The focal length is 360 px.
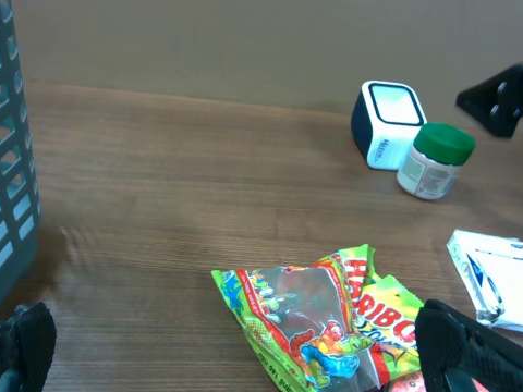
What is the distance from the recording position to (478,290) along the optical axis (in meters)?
0.353

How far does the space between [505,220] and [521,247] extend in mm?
94

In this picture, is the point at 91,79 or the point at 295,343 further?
the point at 91,79

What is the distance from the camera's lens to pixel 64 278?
0.301 m

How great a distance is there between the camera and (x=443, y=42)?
1.925 ft

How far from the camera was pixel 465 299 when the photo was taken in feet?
1.187

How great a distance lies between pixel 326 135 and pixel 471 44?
0.278m

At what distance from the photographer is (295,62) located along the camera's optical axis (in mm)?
592

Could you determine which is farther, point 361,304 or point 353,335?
point 361,304

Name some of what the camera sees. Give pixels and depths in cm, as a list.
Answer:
- Haribo bag (325, 316): 27.0 cm
- green lid (446, 141): 43.9 cm
- white barcode scanner (389, 123): 50.2 cm

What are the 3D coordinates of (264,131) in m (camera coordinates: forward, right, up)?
(0.561, 0.005, 0.102)

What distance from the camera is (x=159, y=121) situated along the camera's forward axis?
0.532 meters

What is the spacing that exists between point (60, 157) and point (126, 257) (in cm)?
19.1

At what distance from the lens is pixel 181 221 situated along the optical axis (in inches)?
14.94

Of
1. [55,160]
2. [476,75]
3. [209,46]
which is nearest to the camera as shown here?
[55,160]

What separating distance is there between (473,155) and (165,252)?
1.731ft

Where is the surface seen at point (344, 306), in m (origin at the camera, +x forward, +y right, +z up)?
(0.282, 0.065, -0.087)

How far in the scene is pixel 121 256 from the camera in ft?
1.084
